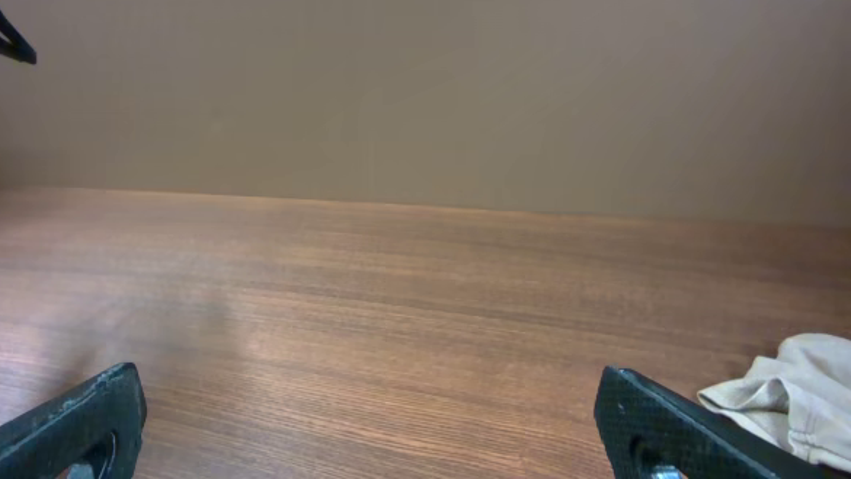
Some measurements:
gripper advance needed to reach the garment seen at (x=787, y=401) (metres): 0.144
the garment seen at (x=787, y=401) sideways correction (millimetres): right by 248
